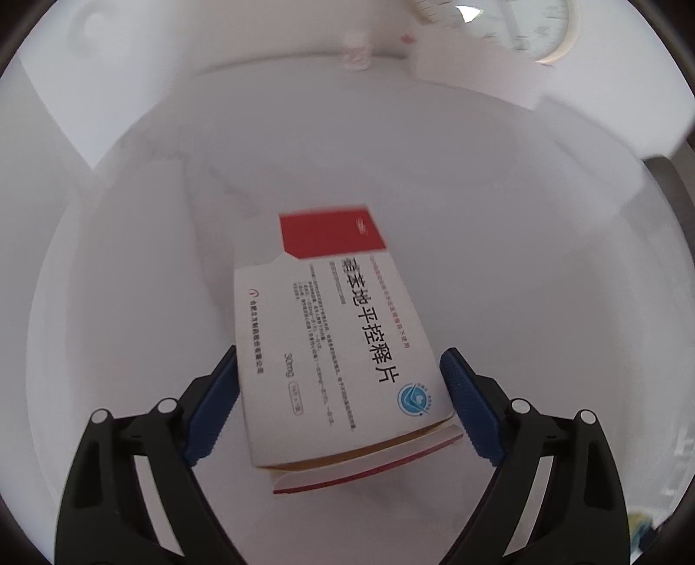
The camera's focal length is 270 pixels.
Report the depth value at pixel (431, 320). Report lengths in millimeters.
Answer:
Approx. 161 millimeters
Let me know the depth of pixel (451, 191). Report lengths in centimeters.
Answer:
Approx. 20 centimeters
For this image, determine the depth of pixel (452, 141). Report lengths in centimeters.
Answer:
Approx. 22 centimeters
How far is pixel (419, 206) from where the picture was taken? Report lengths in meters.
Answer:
Approx. 0.19 meters
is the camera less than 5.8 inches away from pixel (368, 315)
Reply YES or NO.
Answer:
YES
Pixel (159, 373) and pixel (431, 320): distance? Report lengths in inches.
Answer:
Approx. 7 inches
